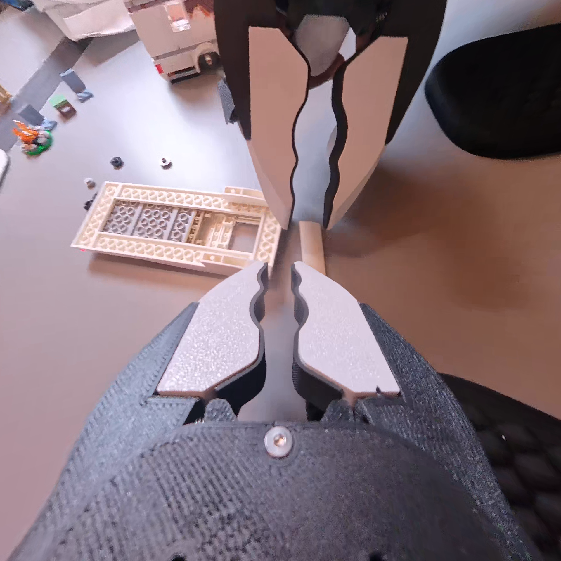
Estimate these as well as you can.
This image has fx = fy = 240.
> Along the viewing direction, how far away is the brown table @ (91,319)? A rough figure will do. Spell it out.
eighteen centimetres
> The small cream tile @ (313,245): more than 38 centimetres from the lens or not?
no
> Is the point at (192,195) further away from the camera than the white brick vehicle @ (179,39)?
no
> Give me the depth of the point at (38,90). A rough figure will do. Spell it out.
twenty-eight centimetres
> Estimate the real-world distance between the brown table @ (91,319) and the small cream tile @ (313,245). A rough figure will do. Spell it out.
eighteen centimetres
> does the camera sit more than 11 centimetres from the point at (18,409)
yes
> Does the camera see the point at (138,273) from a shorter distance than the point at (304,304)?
no
